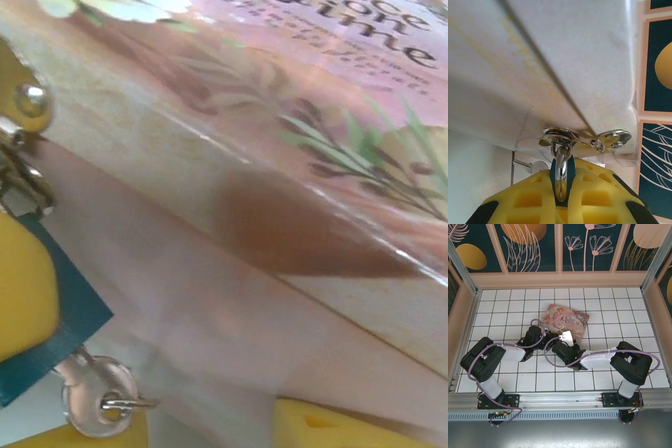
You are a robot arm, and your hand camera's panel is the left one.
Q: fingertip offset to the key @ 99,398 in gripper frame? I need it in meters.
left: 0.02 m, up: 0.02 m, back: 0.01 m
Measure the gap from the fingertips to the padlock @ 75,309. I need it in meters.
0.04 m
